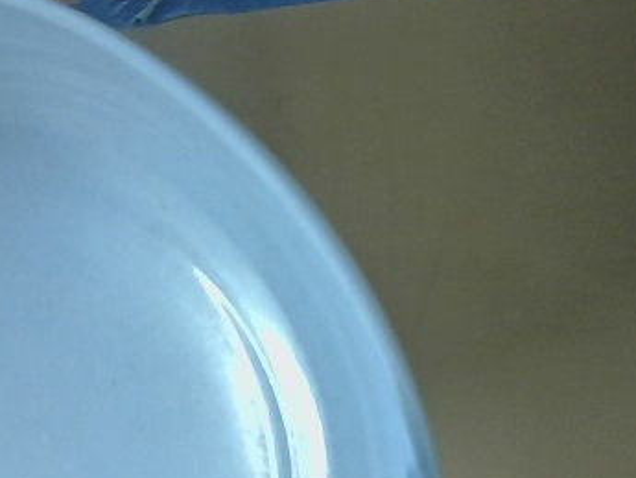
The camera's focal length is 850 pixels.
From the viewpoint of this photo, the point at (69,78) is 15.1 cm away.
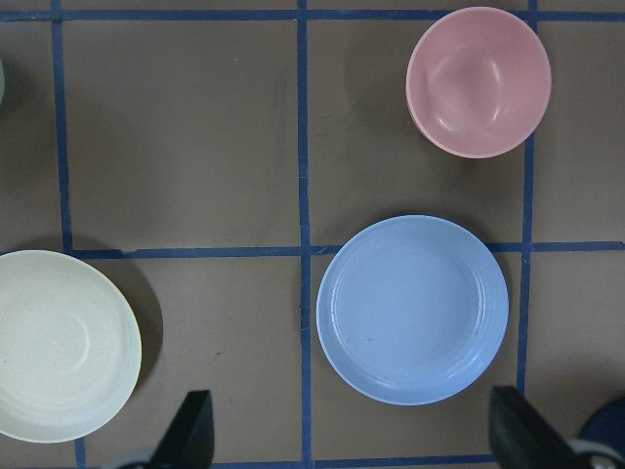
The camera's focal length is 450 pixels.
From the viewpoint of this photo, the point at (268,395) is 49.6 cm away.
